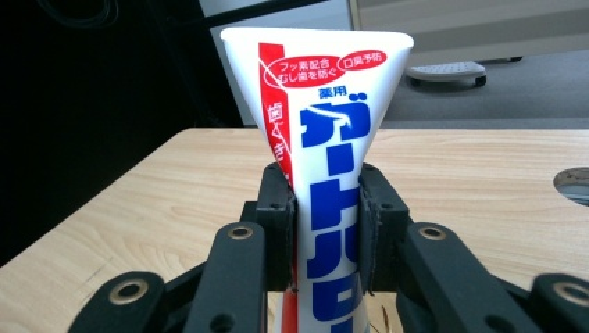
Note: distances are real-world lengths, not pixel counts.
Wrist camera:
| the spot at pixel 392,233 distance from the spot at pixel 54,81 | 1355 mm |
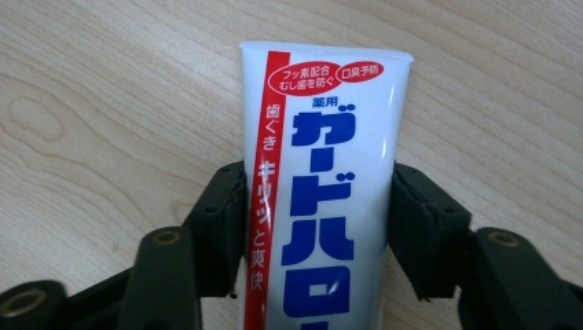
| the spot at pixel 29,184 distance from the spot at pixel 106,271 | 46 mm |
